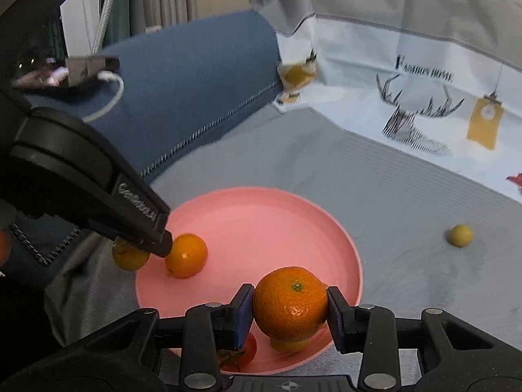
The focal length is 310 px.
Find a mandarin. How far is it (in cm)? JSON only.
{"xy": [290, 301], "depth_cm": 12.3}
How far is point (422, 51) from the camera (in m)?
0.487
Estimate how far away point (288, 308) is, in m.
0.121
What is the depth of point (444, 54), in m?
0.466
